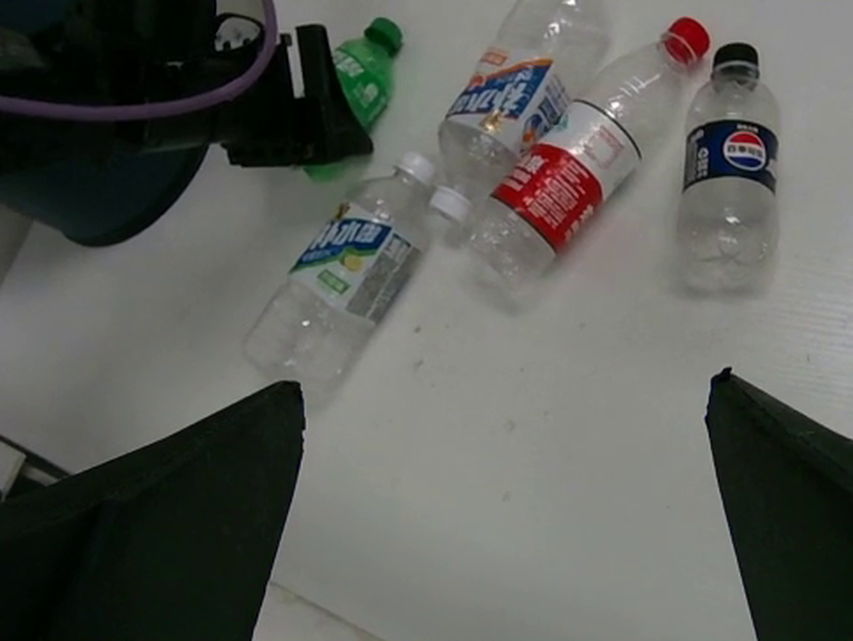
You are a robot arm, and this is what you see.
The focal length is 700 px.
### So in this shot, is the blue-white label near (723, 148) right or left of the red label near (551, 191)?
right

### Based on the photo, is the red label near (551, 191) narrow enough to grip with fingers that open to 40 millimeters? Reply YES or NO.
NO.

### Is the bottle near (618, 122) over 30 millimeters across? Reply YES or NO.
YES.

